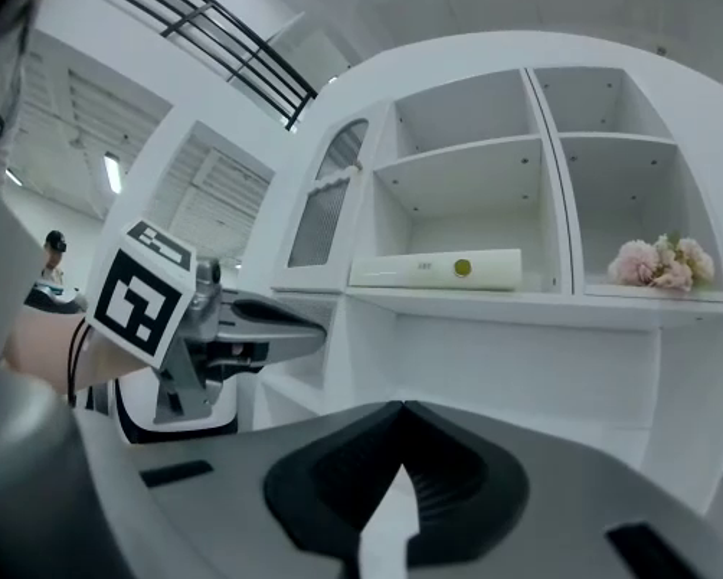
Give me the range from the camera to the surface at [439, 173]. Report lengths in inches.

Depth: 17.9 in.

Let me know the depth of the surface at [304, 396]. Report lengths in inches.

I'd say 18.7 in.

distance the surface at [439, 173] and the surface at [386, 393]
Report lengths in inches.

Estimated: 23.3 in.

what is distance of the surface at [386, 393] to the camera
Report lengths in inches.

22.5 in, roughly.

How far away does the surface at [349, 378] sit from the point where this was shot? Report lengths in inches.

Approximately 18.2 in.

What's the range from the camera to the surface at [316, 287]? Report lengths in inches.

19.7 in.

Tell me which of the surface at [232, 301] and the surface at [524, 200] sits nearer to the lens.

The surface at [232, 301] is nearer the lens.

Any idea how far the surface at [524, 200] is from the surface at [232, 301]? Report lengths in inches.

About 24.5 in.

